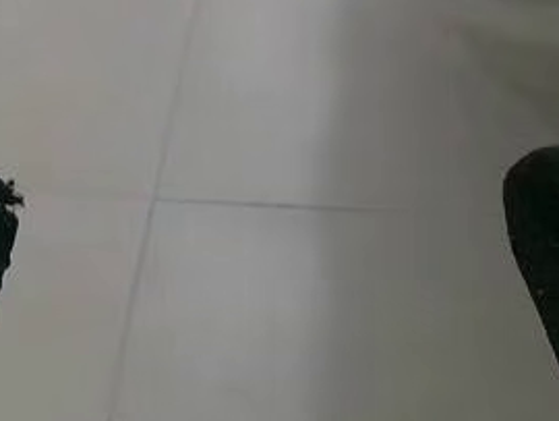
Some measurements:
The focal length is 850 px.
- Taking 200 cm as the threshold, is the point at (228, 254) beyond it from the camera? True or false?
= false
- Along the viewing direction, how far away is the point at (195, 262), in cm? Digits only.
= 98.8
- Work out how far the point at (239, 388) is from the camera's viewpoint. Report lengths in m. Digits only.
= 0.907
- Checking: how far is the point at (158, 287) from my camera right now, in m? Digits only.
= 0.973
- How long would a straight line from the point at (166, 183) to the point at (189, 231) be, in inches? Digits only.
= 3.1
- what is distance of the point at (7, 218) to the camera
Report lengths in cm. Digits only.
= 10.3
